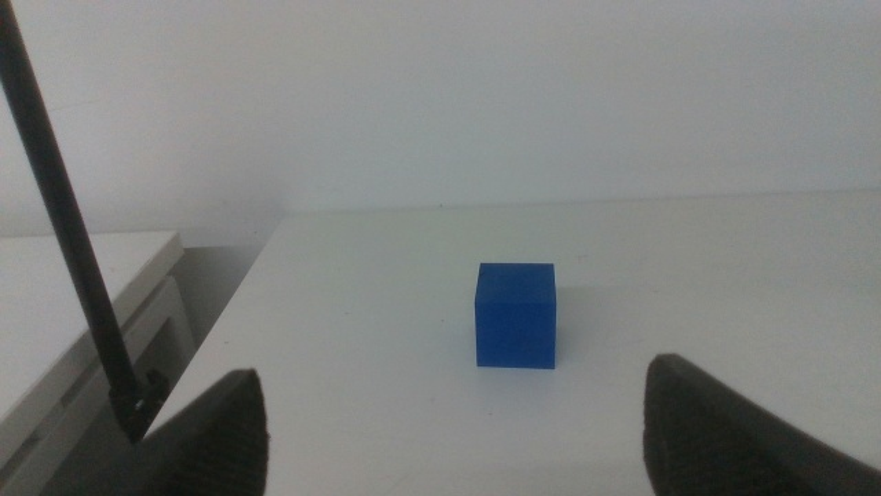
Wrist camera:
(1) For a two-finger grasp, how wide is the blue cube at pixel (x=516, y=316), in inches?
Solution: 1.9
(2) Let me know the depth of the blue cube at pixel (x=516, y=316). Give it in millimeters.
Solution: 389
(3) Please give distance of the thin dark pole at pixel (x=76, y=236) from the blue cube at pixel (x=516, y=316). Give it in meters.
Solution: 0.295
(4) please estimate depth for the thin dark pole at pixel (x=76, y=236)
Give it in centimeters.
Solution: 41.6
